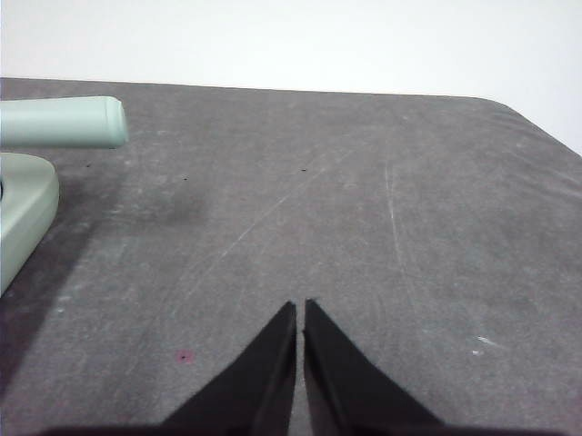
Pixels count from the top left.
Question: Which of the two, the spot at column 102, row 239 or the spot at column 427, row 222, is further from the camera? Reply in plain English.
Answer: Comparing the spot at column 102, row 239 with the spot at column 427, row 222, the object at greater depth is the spot at column 427, row 222.

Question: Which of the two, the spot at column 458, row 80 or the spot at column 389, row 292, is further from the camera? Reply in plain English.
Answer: Comparing the spot at column 458, row 80 with the spot at column 389, row 292, the object at greater depth is the spot at column 458, row 80.

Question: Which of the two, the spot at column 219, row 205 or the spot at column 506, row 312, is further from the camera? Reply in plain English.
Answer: Comparing the spot at column 219, row 205 with the spot at column 506, row 312, the object at greater depth is the spot at column 219, row 205.

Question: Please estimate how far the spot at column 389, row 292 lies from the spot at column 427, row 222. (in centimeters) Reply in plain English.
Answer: A string stretched from the spot at column 389, row 292 to the spot at column 427, row 222 would measure 11 cm.

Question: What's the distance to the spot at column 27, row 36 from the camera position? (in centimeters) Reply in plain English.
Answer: From the lens, the spot at column 27, row 36 is about 62 cm away.

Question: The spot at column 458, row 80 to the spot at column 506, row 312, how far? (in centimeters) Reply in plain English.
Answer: The direct distance between the spot at column 458, row 80 and the spot at column 506, row 312 works out to 52 cm.

